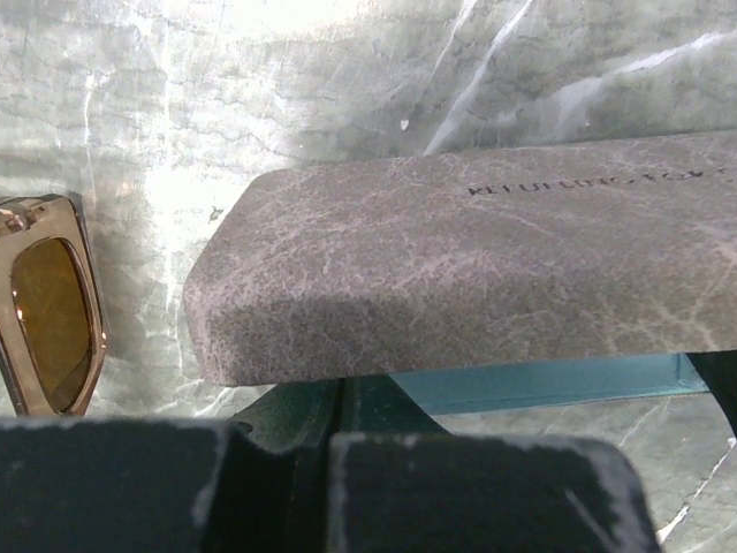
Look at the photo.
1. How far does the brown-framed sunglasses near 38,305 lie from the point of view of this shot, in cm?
That's 13.2 cm.
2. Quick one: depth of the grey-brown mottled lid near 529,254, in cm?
Somewhere near 7.2 cm.
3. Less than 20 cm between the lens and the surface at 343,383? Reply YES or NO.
YES
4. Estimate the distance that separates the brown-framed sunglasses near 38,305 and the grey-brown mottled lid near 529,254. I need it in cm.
It's about 12.7 cm.
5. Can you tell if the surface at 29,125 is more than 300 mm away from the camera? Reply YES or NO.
NO
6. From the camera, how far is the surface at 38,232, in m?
Roughly 0.131 m.
